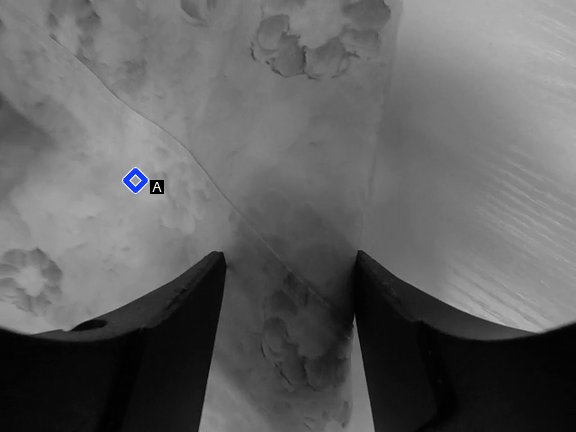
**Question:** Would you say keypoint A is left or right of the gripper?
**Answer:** left

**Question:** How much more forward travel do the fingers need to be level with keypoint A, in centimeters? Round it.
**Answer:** 5 cm

